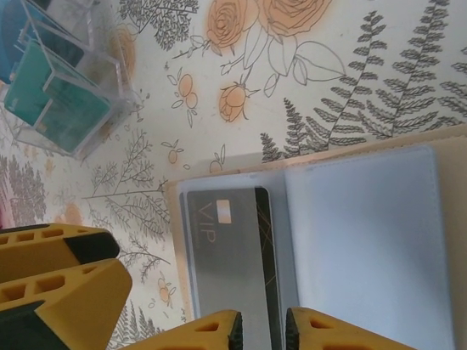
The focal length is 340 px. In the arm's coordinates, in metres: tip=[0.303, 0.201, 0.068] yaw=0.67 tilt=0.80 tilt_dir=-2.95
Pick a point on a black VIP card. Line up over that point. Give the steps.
Black VIP card: at (230, 220)
Spot straight below the gripper: (351, 278)
Error right in the picture ≈ -0.055 m
Error up in the picture ≈ 0.018 m
Picture right, in the arm's axes = (cos(yaw), sin(yaw)) = (cos(0.67), sin(0.67)) = (0.784, 0.621)
Picture up, in the arm's axes = (-sin(yaw), cos(yaw)) = (-0.621, 0.784)
Move = error right × picture right + error up × picture up = -0.055 × (0.784, 0.621) + 0.018 × (-0.621, 0.784) = (-0.054, -0.020) m
Goal = tip + move = (0.303, 0.201) + (-0.054, -0.020) = (0.249, 0.181) m
Distance to move = √((-0.054)² + (-0.020)²) = 0.058 m
Already lined up (within 0.02 m)? 0.058 ≥ 0.02, so no
